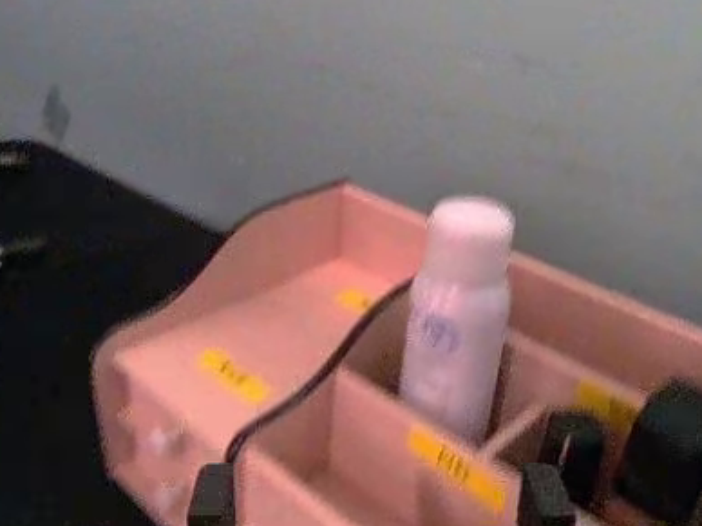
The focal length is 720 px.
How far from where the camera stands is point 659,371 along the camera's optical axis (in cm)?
34.4

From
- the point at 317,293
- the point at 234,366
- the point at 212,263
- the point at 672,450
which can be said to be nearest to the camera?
the point at 672,450

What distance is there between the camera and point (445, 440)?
30.1 centimetres

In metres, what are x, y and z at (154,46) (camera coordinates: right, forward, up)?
(-0.190, 0.686, 0.211)

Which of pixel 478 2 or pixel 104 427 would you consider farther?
pixel 478 2

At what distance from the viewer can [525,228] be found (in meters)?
0.483

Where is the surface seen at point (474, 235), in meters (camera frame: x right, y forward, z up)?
(0.050, 0.287, 0.011)

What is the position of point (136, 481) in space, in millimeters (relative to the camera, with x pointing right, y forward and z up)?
(-121, 400, -123)

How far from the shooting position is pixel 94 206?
737 mm

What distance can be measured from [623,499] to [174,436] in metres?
0.210

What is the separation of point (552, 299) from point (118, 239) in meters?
0.449

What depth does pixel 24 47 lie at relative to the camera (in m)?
0.858

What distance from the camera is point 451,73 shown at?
0.480 meters

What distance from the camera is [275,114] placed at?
1.991 feet

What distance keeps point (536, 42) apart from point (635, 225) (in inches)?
4.97

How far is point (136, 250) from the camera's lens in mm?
658

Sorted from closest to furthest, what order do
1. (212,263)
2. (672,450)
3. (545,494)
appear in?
(545,494) < (672,450) < (212,263)

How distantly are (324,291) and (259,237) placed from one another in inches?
2.20

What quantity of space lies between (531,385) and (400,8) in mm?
284

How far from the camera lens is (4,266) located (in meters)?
0.407

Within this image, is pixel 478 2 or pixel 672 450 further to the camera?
pixel 478 2

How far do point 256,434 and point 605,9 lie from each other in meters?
0.298
